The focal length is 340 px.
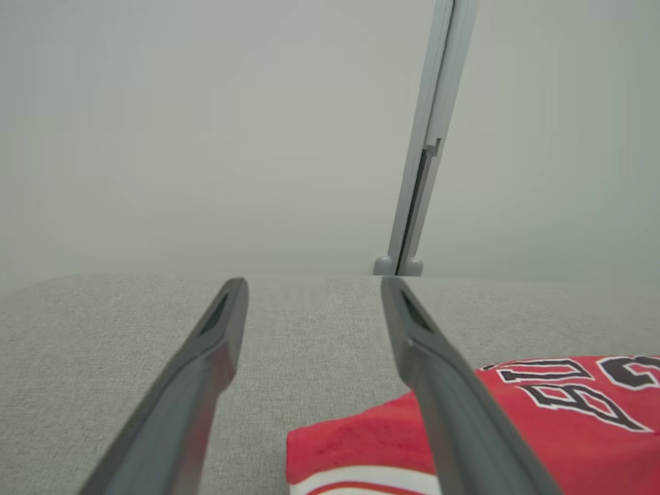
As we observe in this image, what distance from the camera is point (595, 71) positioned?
63.8 centimetres

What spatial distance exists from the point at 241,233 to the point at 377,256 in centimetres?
31.4

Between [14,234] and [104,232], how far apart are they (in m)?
0.198

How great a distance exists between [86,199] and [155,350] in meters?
0.559

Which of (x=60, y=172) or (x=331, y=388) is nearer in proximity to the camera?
(x=331, y=388)

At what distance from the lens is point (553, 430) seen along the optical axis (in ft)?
0.588

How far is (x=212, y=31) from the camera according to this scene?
1.875ft

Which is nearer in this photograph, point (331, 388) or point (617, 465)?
point (617, 465)

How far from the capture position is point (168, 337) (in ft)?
0.985

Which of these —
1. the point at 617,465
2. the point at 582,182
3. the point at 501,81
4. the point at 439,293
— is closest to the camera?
the point at 617,465

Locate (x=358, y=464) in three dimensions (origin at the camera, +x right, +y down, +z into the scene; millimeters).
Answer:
(15, 117, 174)

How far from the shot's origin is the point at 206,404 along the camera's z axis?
7.1cm

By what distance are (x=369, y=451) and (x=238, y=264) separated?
0.643 m

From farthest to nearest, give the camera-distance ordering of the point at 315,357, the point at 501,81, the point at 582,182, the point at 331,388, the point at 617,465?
the point at 582,182 > the point at 501,81 > the point at 315,357 > the point at 331,388 > the point at 617,465

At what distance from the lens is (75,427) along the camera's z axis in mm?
212

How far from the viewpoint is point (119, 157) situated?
647 millimetres

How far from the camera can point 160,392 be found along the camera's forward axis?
0.064 meters

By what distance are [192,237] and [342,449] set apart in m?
0.652

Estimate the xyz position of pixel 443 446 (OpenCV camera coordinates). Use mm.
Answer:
(22, 39, 63)

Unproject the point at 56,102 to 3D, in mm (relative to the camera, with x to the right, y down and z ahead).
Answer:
(-499, -265, 595)

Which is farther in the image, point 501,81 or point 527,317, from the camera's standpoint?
point 501,81

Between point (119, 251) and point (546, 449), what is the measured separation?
0.816 meters

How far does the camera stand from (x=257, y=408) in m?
0.237
